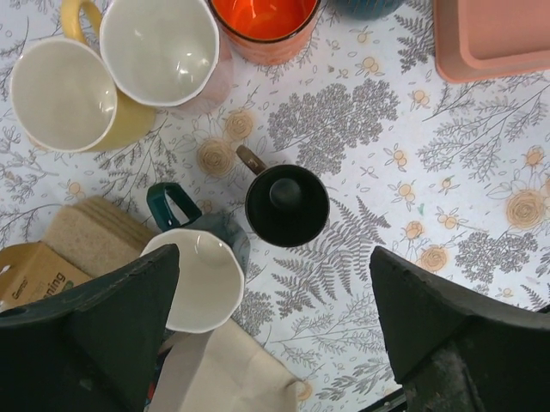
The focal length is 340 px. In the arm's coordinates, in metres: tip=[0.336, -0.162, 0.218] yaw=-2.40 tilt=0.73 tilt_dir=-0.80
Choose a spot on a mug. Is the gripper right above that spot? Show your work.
Mug: at (287, 205)
Spot straight below the gripper: (279, 202)
Gap right in the picture ≈ 0.009 m
Gap up in the picture ≈ -0.004 m
Picture right, in the arm's axes = (cos(yaw), sin(yaw)) = (cos(-2.40), sin(-2.40)) = (-0.737, -0.675)
Picture up, in the arm's axes = (-sin(yaw), cos(yaw)) = (0.675, -0.737)
Move = gap right × picture right + gap up × picture up = 0.009 × (-0.737, -0.675) + (-0.004) × (0.675, -0.737) = (-0.009, -0.003) m
Target = tip + move = (0.336, -0.162) + (-0.009, -0.003) = (0.327, -0.165) m
Length of the move = √((-0.009)² + (-0.003)²) = 0.009 m
Lined up (within 0.02 m)? 0.009 < 0.02, so yes
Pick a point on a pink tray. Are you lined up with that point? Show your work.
Pink tray: at (487, 39)
Spot straight below the gripper: (279, 202)
Gap right in the picture ≈ 0.189 m
Gap up in the picture ≈ 0.155 m
Picture right, in the arm's axes = (cos(yaw), sin(yaw)) = (cos(-2.40), sin(-2.40)) = (-0.737, -0.675)
Picture up, in the arm's axes = (-sin(yaw), cos(yaw)) = (0.675, -0.737)
Move = gap right × picture right + gap up × picture up = 0.189 × (-0.737, -0.675) + 0.155 × (0.675, -0.737) = (-0.035, -0.242) m
Target = tip + move = (0.336, -0.162) + (-0.035, -0.242) = (0.301, -0.404) m
Length of the move = √((-0.035)² + (-0.242)²) = 0.245 m
Lined up (within 0.02 m)? 0.245 ≥ 0.02, so no
